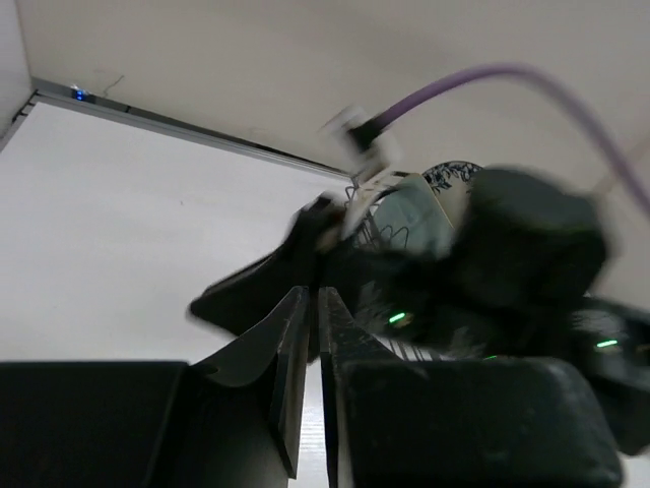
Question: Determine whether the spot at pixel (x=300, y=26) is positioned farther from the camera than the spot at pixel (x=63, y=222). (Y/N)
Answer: Y

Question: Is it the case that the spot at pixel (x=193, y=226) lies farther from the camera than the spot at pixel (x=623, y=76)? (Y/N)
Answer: N

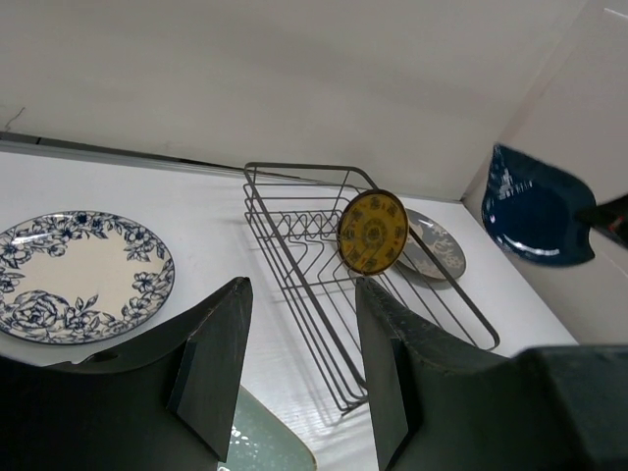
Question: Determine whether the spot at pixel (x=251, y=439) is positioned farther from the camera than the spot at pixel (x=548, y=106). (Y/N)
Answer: N

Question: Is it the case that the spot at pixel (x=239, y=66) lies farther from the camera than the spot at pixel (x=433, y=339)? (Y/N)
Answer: Y

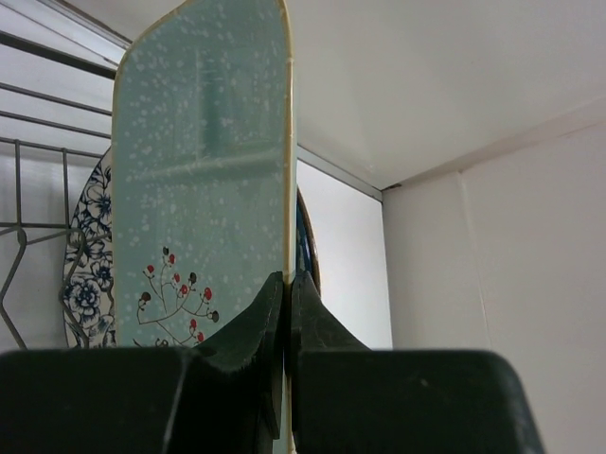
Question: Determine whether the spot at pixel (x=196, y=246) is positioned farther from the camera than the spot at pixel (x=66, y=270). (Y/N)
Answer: N

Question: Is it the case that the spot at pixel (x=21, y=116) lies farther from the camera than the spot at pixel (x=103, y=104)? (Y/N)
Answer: N

